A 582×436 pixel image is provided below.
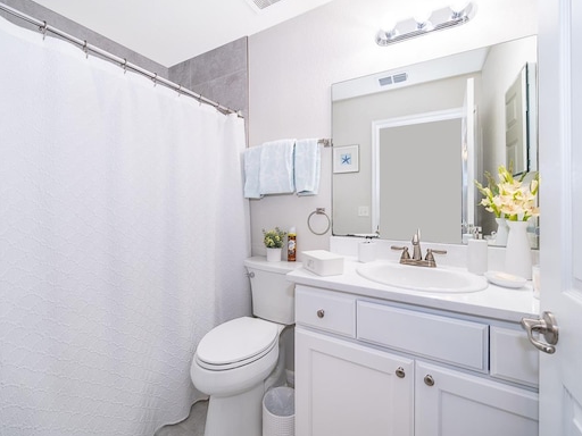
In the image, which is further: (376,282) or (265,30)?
(265,30)

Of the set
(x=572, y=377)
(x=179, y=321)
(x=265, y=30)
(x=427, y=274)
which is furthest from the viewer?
(x=265, y=30)

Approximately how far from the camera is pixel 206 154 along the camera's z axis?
1.54 metres

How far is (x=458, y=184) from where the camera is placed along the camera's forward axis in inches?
48.9

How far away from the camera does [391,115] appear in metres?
1.37

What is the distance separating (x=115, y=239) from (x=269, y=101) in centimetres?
123

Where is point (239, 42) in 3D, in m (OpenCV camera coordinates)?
(-0.38, -1.26, 1.84)

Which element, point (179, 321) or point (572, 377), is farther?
point (179, 321)

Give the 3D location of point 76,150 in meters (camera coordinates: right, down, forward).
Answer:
(-0.87, -0.27, 1.02)

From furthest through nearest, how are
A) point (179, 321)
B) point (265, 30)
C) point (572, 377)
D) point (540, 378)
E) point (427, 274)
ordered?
point (265, 30), point (179, 321), point (427, 274), point (540, 378), point (572, 377)

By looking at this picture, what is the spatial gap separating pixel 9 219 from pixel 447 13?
1.93 m

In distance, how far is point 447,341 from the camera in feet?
2.74

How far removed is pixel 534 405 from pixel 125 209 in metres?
1.56

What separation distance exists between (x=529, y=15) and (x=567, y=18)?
0.86 metres

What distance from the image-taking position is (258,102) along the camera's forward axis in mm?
1782

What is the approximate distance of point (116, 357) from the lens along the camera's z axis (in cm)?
115

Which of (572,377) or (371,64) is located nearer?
(572,377)

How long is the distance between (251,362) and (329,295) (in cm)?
47

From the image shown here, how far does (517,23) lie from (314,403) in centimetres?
177

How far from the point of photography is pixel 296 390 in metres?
1.11

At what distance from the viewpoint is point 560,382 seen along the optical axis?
0.55 m

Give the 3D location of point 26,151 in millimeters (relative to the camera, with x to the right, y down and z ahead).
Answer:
(-960, -241, 900)

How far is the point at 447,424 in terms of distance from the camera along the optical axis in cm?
85
